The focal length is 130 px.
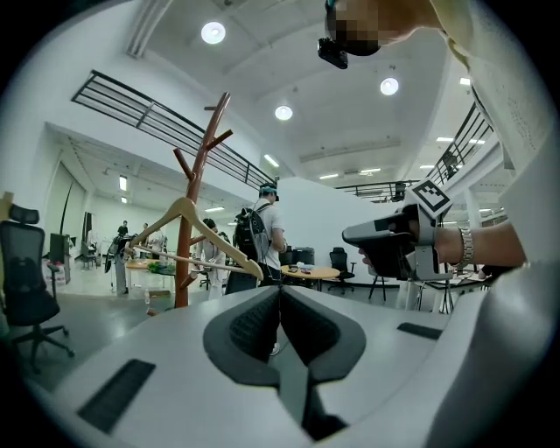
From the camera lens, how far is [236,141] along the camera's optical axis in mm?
3969

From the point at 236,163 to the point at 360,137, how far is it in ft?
16.277

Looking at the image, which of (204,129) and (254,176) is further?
(254,176)

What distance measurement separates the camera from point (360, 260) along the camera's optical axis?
3.575 m

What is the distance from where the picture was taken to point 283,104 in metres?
3.385

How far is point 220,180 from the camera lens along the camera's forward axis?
325.3 centimetres

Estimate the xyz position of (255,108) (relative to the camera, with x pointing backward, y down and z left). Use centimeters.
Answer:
(-351.5, -382.3, 81.3)

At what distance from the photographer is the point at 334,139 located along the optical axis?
466.9 cm

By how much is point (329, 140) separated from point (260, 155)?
9.720ft

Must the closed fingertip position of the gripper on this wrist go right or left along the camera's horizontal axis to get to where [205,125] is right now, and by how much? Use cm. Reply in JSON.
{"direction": "left", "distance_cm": 206.3}

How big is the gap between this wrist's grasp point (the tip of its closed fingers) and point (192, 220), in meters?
0.327

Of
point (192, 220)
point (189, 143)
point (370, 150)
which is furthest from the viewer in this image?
point (370, 150)

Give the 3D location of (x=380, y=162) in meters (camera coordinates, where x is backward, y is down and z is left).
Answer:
(-5.040, -2.892, -4.762)

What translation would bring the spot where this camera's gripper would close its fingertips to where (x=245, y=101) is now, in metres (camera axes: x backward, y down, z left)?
(-3.161, -3.946, 1.101)

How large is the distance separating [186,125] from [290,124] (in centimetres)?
343.4

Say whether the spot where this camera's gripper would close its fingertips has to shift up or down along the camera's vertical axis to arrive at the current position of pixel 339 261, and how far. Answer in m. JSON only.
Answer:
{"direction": "down", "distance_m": 1.116}

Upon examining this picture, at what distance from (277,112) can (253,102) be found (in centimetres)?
86.9

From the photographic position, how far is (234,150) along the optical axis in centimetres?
376.7

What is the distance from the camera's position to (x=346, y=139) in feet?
14.993

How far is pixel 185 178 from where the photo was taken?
2586 millimetres

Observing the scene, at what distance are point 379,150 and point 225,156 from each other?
20.976 ft

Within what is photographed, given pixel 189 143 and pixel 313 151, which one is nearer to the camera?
pixel 189 143

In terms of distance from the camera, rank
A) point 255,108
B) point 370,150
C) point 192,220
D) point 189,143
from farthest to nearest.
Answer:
point 370,150
point 255,108
point 189,143
point 192,220

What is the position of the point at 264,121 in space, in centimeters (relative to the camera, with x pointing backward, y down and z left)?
(-407.4, -370.8, 54.1)

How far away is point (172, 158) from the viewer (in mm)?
2139

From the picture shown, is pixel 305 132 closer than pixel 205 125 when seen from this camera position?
No

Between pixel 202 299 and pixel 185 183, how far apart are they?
278.2 cm
